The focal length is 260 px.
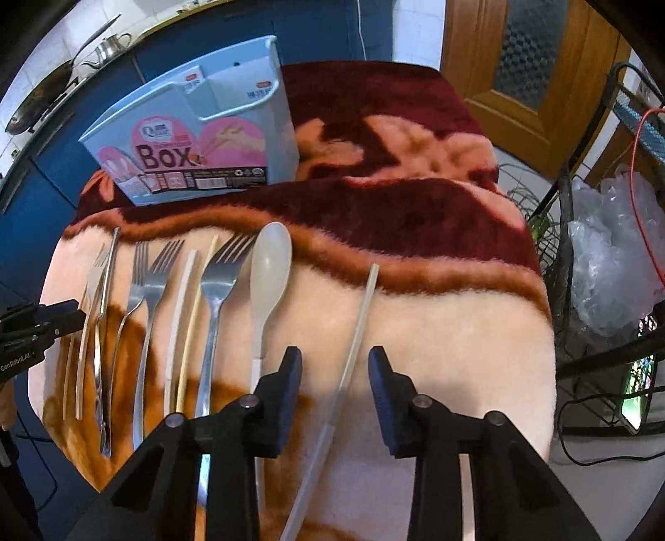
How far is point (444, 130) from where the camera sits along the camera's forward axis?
19.2 centimetres

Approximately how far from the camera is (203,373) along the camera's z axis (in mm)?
122

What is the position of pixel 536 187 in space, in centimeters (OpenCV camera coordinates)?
(100.6, -50.3, 89.0)

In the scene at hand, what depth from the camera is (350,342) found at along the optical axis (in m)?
0.130

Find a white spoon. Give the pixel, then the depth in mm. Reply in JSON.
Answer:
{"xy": [270, 258], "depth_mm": 143}

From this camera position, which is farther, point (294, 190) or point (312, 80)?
point (312, 80)

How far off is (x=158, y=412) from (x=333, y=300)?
5.30 inches

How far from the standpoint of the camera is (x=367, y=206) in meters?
0.161

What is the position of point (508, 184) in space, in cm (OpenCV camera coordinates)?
(81.4, -48.7, 90.7)

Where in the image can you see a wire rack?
(560,249)

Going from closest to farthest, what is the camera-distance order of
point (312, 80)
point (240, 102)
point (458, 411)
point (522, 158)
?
point (458, 411) → point (240, 102) → point (312, 80) → point (522, 158)

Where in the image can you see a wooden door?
(528, 54)

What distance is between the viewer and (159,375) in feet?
0.429

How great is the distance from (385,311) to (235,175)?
14.8 centimetres

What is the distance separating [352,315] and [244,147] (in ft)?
0.435

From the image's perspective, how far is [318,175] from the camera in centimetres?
20.1

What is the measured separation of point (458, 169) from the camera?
18.4cm

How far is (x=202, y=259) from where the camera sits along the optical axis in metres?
0.159

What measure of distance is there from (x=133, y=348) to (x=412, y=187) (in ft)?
0.763

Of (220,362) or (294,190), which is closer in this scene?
(220,362)

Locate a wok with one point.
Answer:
(37, 104)
